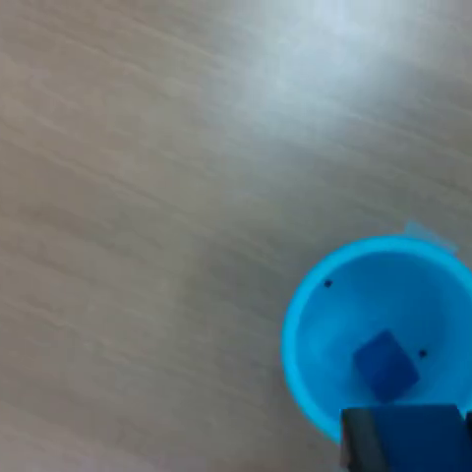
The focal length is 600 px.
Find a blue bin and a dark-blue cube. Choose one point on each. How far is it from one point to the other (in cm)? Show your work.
Blue bin: at (399, 284), depth ≈ 34.1 cm
Dark-blue cube: at (388, 371), depth ≈ 32.6 cm
Offset in the image plane ≈ 4.6 cm
Depth offset = 34.1 − 32.6 = 1.5 cm
Distance = √(offset in the image plane² + depth offset²) = √(4.6² + 1.5²) = 4.8 cm
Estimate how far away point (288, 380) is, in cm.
27.7
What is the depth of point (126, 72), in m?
0.346
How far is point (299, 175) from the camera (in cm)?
34.7
